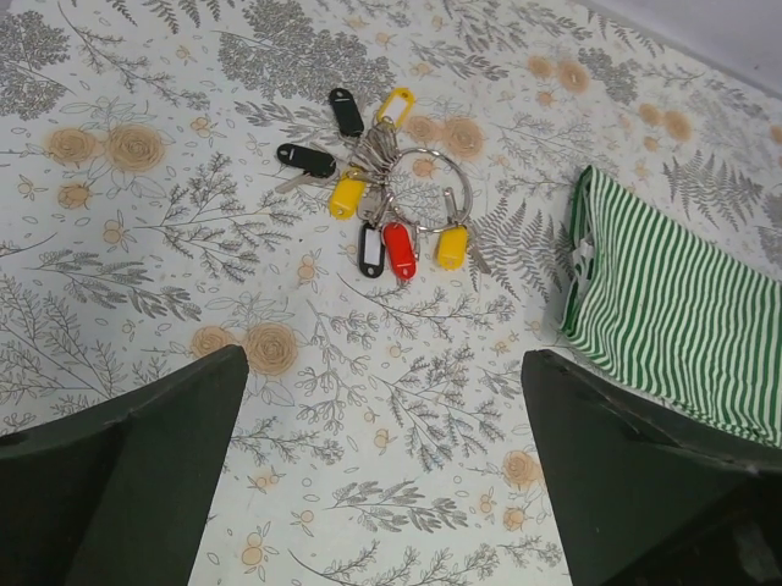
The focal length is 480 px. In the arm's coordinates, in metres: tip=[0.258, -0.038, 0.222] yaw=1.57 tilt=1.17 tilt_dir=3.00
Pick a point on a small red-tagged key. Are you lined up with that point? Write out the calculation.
Small red-tagged key: pixel (395, 232)
Going straight down, the gripper lands at: (296, 400)
Offset right in the picture ≈ 0.073 m
Offset up in the picture ≈ 0.137 m
Picture right, in the arm's axes = (cos(yaw), sin(yaw)) = (cos(1.57), sin(1.57)) = (0.001, 1.000)
Picture up, in the arm's axes = (-sin(yaw), cos(yaw)) = (-1.000, 0.001)
Move = offset right × picture right + offset up × picture up = 0.073 × (0.001, 1.000) + 0.137 × (-1.000, 0.001) = (-0.137, 0.073) m
Target = tip + move = (0.258, -0.038) + (-0.137, 0.073) = (0.121, 0.035) m
Length of the move = √((-0.137)² + 0.073²) = 0.155 m
Lined up (within 0.02 m)? 0.155 ≥ 0.02, so no
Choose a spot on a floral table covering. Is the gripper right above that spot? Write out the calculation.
Floral table covering: pixel (384, 466)
Going straight down, the gripper lands at: (296, 400)
Offset right in the picture ≈ 0.068 m
Offset up in the picture ≈ -0.048 m
Picture right, in the arm's axes = (cos(yaw), sin(yaw)) = (cos(1.57), sin(1.57)) = (0.001, 1.000)
Picture up, in the arm's axes = (-sin(yaw), cos(yaw)) = (-1.000, 0.001)
Move = offset right × picture right + offset up × picture up = 0.068 × (0.001, 1.000) + (-0.048) × (-1.000, 0.001) = (0.048, 0.068) m
Target = tip + move = (0.258, -0.038) + (0.048, 0.068) = (0.306, 0.030) m
Length of the move = √(0.048² + 0.068²) = 0.083 m
Lined up (within 0.02 m)? 0.083 ≥ 0.02, so no
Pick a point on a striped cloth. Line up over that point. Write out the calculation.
Striped cloth: pixel (679, 322)
Going straight down, the gripper lands at: (296, 400)
Offset right in the picture ≈ 0.369 m
Offset up in the picture ≈ 0.081 m
Picture right, in the arm's axes = (cos(yaw), sin(yaw)) = (cos(1.57), sin(1.57)) = (0.001, 1.000)
Picture up, in the arm's axes = (-sin(yaw), cos(yaw)) = (-1.000, 0.001)
Move = offset right × picture right + offset up × picture up = 0.369 × (0.001, 1.000) + 0.081 × (-1.000, 0.001) = (-0.081, 0.369) m
Target = tip + move = (0.258, -0.038) + (-0.081, 0.369) = (0.177, 0.331) m
Length of the move = √((-0.081)² + 0.369²) = 0.378 m
Already lined up (within 0.02 m)? 0.378 ≥ 0.02, so no
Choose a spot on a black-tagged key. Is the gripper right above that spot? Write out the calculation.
Black-tagged key: pixel (340, 98)
Going straight down, the gripper lands at: (296, 400)
Offset right in the picture ≈ 0.023 m
Offset up in the picture ≈ 0.258 m
Picture right, in the arm's axes = (cos(yaw), sin(yaw)) = (cos(1.57), sin(1.57)) = (0.001, 1.000)
Picture up, in the arm's axes = (-sin(yaw), cos(yaw)) = (-1.000, 0.001)
Move = offset right × picture right + offset up × picture up = 0.023 × (0.001, 1.000) + 0.258 × (-1.000, 0.001) = (-0.258, 0.023) m
Target = tip + move = (0.258, -0.038) + (-0.258, 0.023) = (0.000, -0.015) m
Length of the move = √((-0.258)² + 0.023²) = 0.259 m
Lined up (within 0.02 m)? 0.259 ≥ 0.02, so no
